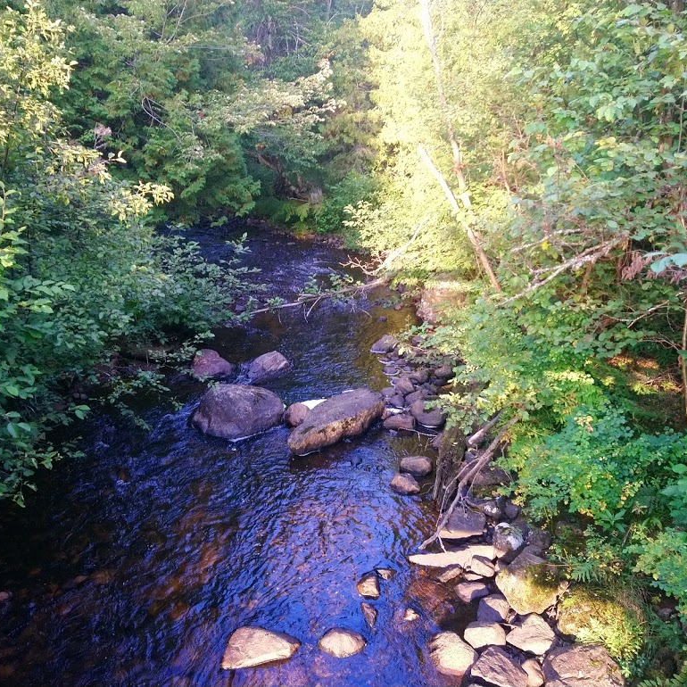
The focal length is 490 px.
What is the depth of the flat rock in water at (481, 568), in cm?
627.9
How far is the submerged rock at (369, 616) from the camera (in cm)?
589.1
